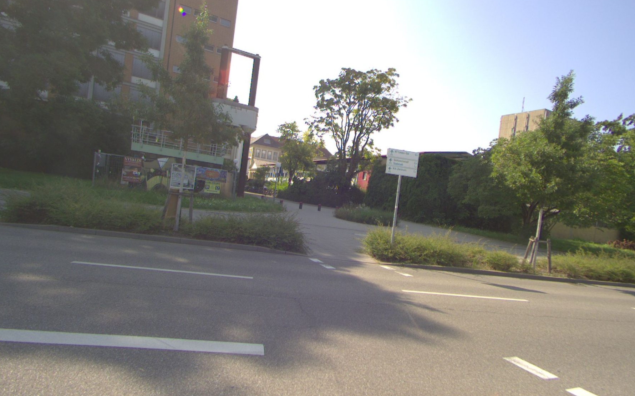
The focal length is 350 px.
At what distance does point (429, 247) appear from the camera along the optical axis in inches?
440

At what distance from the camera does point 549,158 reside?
11.6 metres

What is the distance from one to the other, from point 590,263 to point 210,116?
13.9 meters

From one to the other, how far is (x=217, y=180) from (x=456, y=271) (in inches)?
529

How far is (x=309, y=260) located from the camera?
30.1ft

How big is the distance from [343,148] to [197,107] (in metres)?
35.0

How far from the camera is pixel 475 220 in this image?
102 ft

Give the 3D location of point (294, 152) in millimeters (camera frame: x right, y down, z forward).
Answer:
(-3046, -5976, 47936)

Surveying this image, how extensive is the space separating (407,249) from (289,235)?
12.4ft

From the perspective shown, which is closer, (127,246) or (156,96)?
(127,246)

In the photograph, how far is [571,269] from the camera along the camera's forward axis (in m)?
12.1

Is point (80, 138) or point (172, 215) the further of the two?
point (80, 138)

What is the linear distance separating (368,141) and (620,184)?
1141 inches

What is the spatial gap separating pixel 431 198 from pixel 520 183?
57.2 ft

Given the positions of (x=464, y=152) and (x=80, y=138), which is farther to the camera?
(x=464, y=152)

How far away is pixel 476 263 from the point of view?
38.5 ft

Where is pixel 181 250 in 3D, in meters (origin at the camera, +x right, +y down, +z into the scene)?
(-3.15, 1.18, 8.12)

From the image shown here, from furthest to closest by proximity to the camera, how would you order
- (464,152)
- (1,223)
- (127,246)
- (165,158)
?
(464,152)
(165,158)
(1,223)
(127,246)

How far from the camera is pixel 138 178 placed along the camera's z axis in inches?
706

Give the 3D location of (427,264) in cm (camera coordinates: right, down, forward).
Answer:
(332, 195, 1060)

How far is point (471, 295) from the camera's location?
24.6 ft

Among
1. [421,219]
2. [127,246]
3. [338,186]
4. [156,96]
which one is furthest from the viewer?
[338,186]

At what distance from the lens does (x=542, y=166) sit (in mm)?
11848
